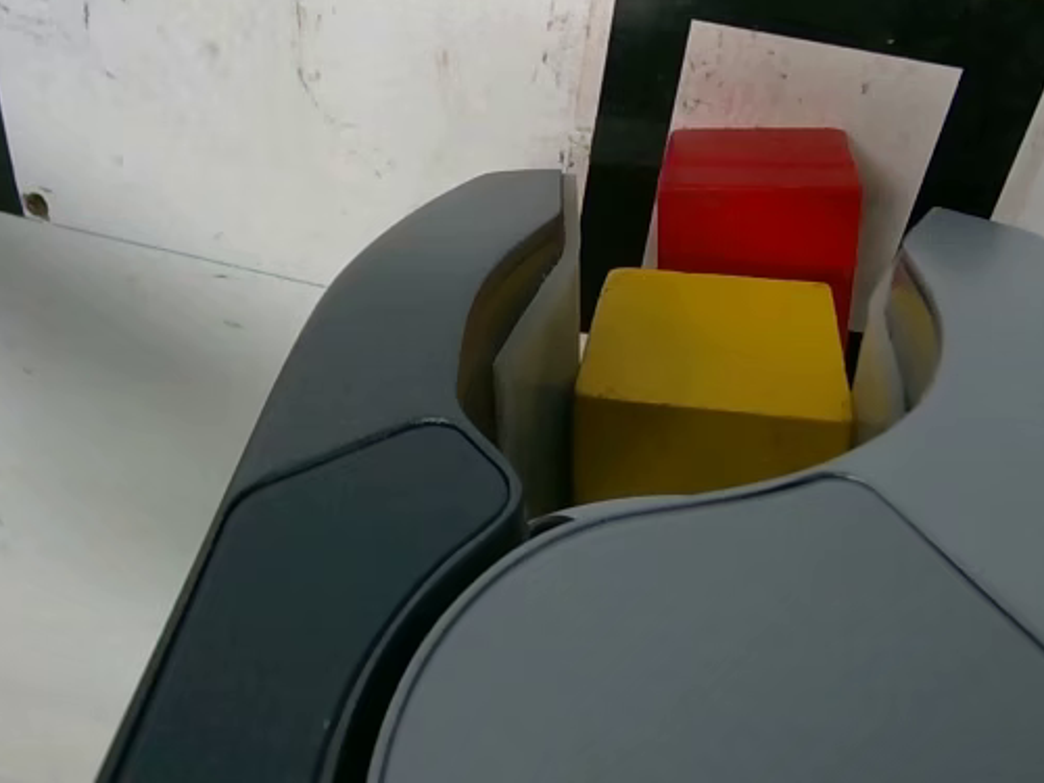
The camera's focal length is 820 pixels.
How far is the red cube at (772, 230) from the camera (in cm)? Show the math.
Actual span ≈ 4.0 cm
Opposite edges: (655, 218), (859, 239)
Span in pixels = √((859 − 655)² + (239 − 218)²) = 205 px
Distance = focal length × actual span ÷ span in pixels = 820 × 4.0 ÷ 205 = 16.0 cm
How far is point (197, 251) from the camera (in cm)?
24.3
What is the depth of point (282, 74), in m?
0.21
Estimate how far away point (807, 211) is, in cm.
15.9
